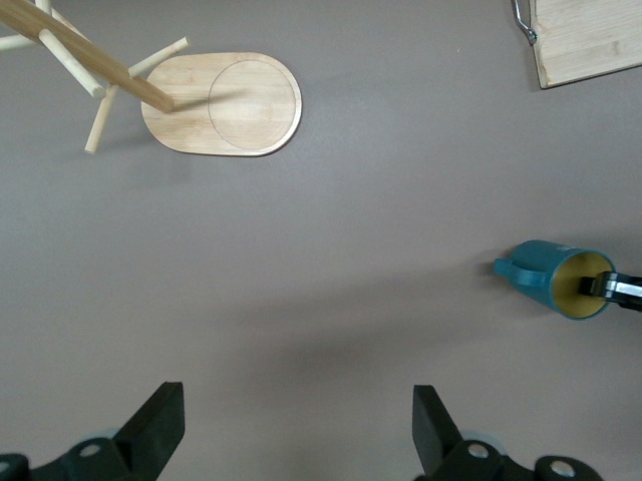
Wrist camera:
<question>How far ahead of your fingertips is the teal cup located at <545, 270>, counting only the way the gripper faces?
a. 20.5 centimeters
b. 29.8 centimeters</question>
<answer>b</answer>
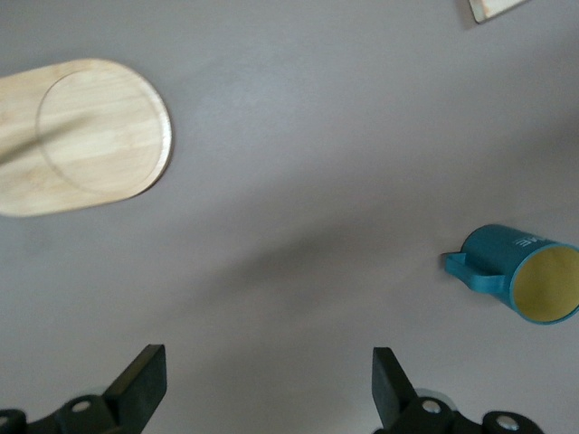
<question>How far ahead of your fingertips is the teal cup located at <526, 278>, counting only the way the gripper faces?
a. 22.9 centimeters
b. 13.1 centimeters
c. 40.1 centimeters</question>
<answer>a</answer>
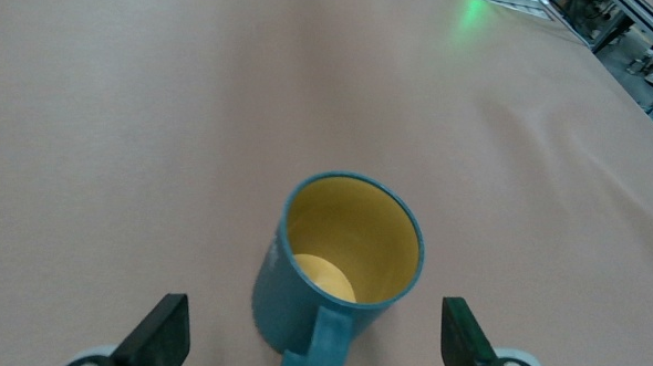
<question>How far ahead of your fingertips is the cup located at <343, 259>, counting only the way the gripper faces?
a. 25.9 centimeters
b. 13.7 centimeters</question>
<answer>b</answer>
